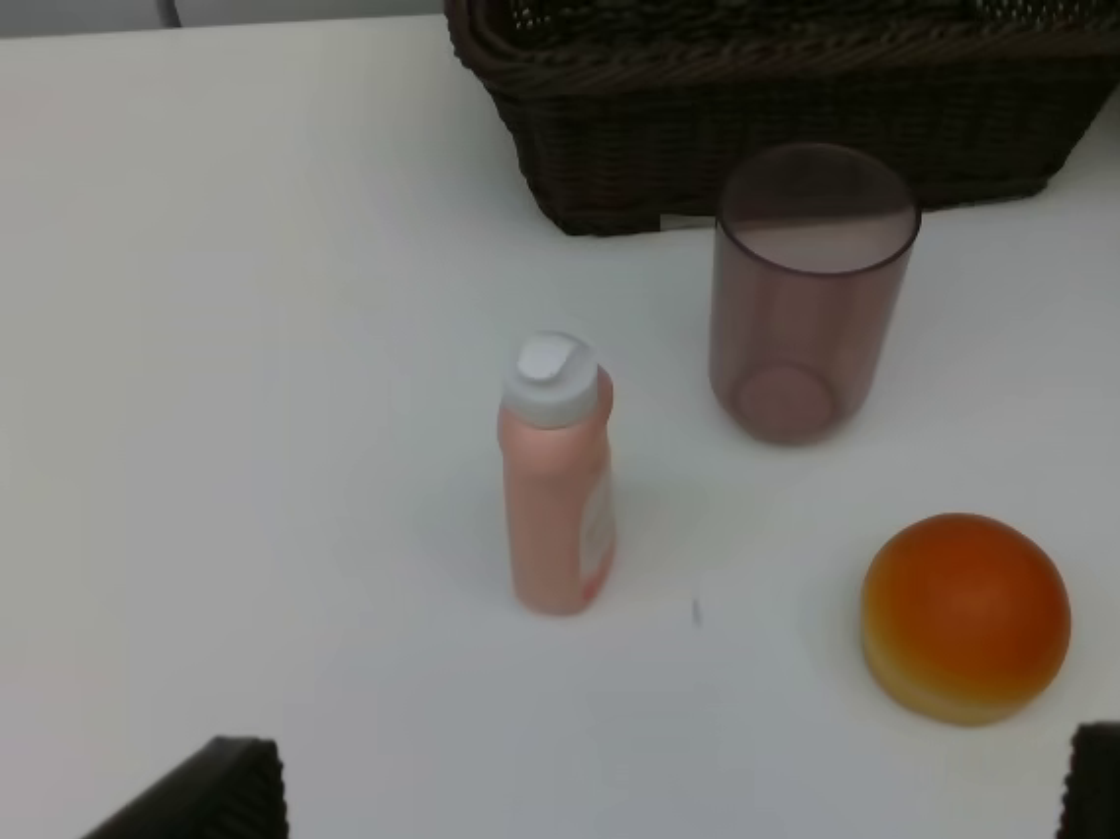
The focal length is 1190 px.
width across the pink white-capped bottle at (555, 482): 3.3 cm
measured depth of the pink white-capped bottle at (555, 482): 35.2 cm
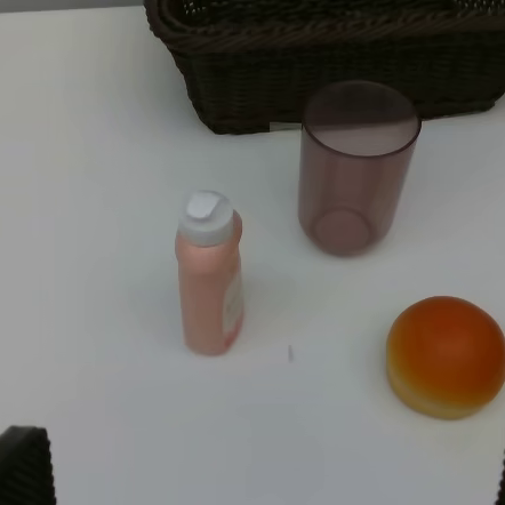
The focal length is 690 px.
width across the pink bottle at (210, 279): 3.3 cm
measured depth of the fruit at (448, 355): 36.9 cm
